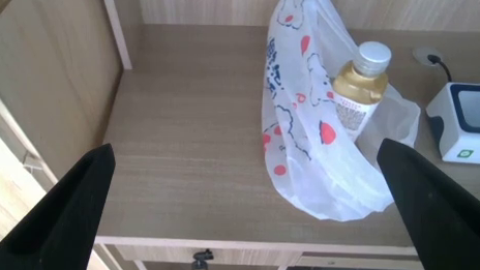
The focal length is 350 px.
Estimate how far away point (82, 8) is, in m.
0.49
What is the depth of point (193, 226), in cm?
47.5
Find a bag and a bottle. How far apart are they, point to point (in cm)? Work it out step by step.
Bag: at (327, 177), depth: about 44.4 cm
Bottle: at (361, 80), depth: about 42.1 cm
Gap across the image: about 12.4 cm
Depth gap = 44.4 - 42.1 = 2.3 cm
Distance = sqrt(gap across the image^2 + depth gap^2) = sqrt(12.4^2 + 2.3^2) = 12.6 cm
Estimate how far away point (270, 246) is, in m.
0.47
